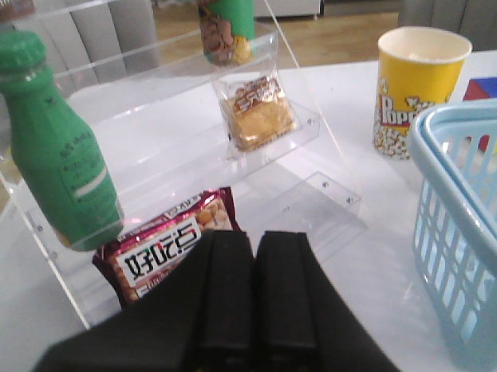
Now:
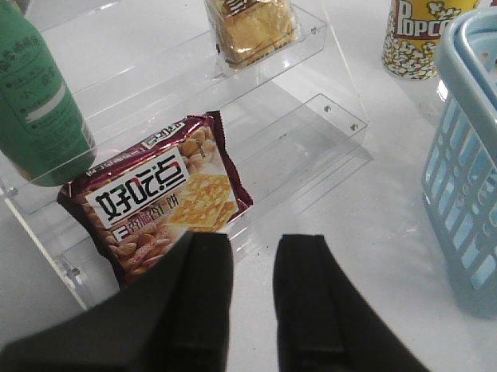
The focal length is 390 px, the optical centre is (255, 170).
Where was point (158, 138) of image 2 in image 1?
[178, 209]
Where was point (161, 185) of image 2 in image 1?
[179, 249]
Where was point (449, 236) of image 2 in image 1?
[439, 295]
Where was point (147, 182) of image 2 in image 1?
[168, 246]
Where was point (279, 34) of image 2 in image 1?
[280, 125]
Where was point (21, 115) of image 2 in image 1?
[71, 191]
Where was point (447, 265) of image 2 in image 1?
[441, 326]
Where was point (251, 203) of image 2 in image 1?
hidden
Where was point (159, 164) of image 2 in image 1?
[179, 231]
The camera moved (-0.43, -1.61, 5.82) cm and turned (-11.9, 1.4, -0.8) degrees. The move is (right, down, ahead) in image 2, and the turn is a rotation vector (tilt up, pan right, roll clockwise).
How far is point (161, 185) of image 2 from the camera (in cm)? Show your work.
Match in image 1: (179, 249)
Lens distortion: small
Corrected for the turn = (179, 249) rotated by (11.9, -1.4, 0.8) degrees = (170, 166)
Parallax in y = 166 − 185 = -19 px
Pixels from centre = 166 − 170 = -4 px
Depth = (focal length × move down − pixels from centre × move ahead) / parallax = (390 × (-1.61) − (-4) × 5.82) / (-19) = (-627.9 − (-23.28)) / (-19) = -604.62 / (-19) = 31.8 cm
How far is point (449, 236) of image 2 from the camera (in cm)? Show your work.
Match in image 1: (439, 295)
Lens distortion: small
Corrected for the turn = (439, 295) rotated by (11.9, -1.4, 0.8) degrees = (419, 212)
Parallax in x = 419 − 449 = -30 px
Pixels from centre = 419 − 255 = 164 px
Depth = (focal length × move right − pixels from centre × move ahead) / parallax = (390 × (-0.43) − 164 × 5.82) / (-30) = (-167.7 − 954.48) / (-30) = -1122.18 / (-30) = 37.4 cm
